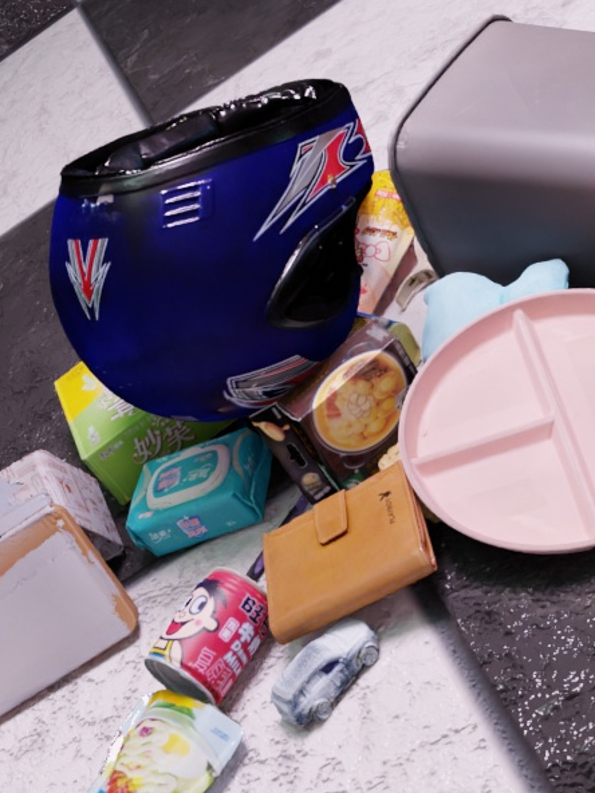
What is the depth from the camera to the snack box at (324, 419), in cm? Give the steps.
Opposite edges: (285, 471), (418, 345)
Real size across the line of sight ~ 14.8 cm
Size in the image = sqrt((418 - 285)**2 + (471 - 345)**2) = 183 px
Focal length ~ 1230 px
Depth = focal length * real size / size in the image = 1230 * 14.8 / 183 = 99.5 cm
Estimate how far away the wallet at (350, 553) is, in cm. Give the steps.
Opposite edges: (267, 594), (425, 517)
Real size across the line of sight ~ 13.1 cm
Size in the image = sqrt((425 - 267)**2 + (594 - 517)**2) = 176 px
Depth = focal length * real size / size in the image = 1230 * 13.1 / 176 = 91.6 cm
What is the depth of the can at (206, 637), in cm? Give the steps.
Opposite edges: (250, 577), (172, 691)
Real size across the line of sight ~ 10.5 cm
Size in the image = sqrt((250 - 172)**2 + (691 - 577)**2) = 138 px
Depth = focal length * real size / size in the image = 1230 * 10.5 / 138 = 93.6 cm
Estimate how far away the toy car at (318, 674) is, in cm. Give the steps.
Opposite edges: (365, 622), (282, 719)
Real size across the line of sight ~ 9.1 cm
Size in the image = sqrt((365 - 282)**2 + (719 - 622)**2) = 128 px
Depth = focal length * real size / size in the image = 1230 * 9.1 / 128 = 87.4 cm
